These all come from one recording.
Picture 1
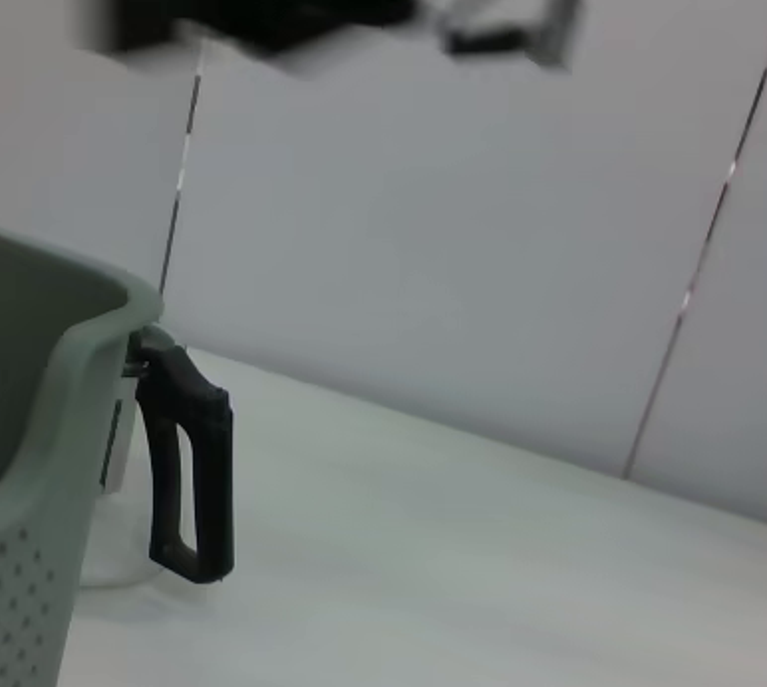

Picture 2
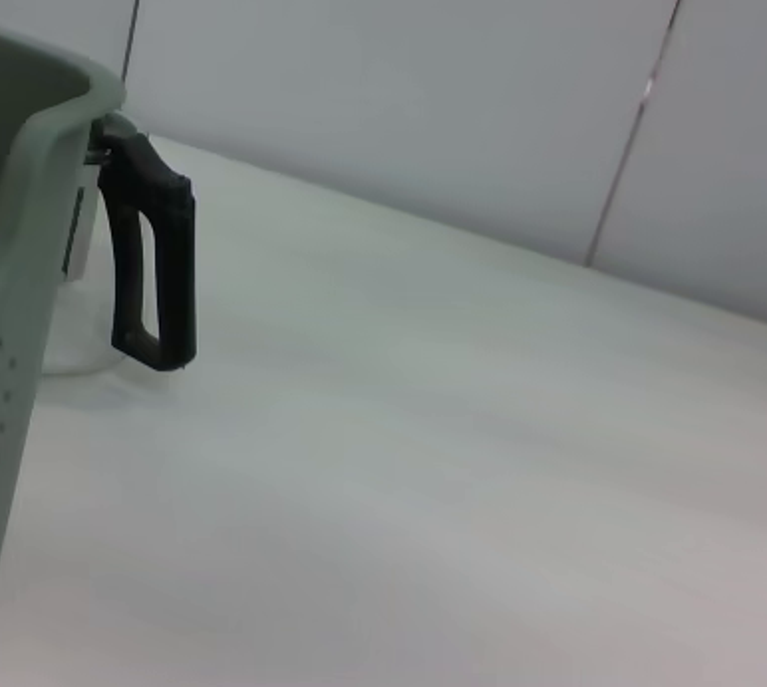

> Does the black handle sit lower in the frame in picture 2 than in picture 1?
No
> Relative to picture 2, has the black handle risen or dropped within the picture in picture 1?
Dropped
